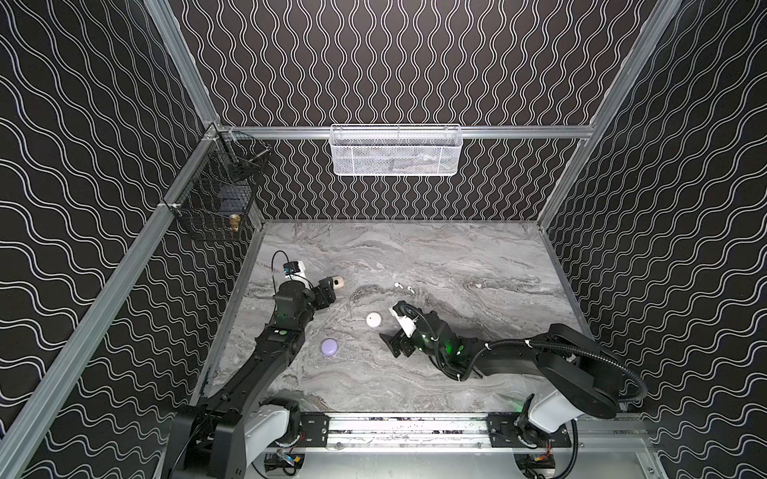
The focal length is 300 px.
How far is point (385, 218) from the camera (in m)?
1.267
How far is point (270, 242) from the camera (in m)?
1.162
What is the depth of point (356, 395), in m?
0.819
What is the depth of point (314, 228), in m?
1.210
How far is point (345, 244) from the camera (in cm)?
115.6
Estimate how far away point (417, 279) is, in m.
1.057
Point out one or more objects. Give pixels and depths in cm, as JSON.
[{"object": "black wire basket", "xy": [220, 191], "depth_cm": 92.5}, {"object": "small brass object", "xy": [235, 218], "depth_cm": 83.2}, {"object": "purple round disc", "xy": [329, 347], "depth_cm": 88.9}]
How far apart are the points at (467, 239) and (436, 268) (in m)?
0.200
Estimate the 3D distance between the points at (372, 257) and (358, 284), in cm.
12.7
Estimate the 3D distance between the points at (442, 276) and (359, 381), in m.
0.450
